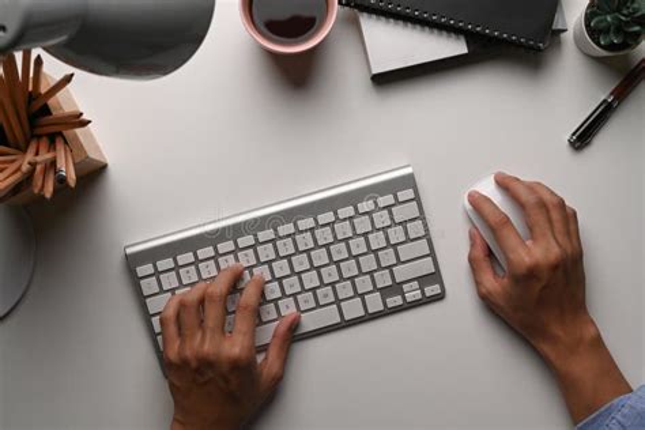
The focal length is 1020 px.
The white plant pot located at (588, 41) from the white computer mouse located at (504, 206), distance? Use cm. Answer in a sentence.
They're about 16.8 cm apart.

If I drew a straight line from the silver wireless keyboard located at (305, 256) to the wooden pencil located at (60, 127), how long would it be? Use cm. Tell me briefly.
Around 24.9 cm, point to point.

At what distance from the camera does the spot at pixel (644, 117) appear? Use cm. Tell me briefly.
Roughly 96.0 cm.

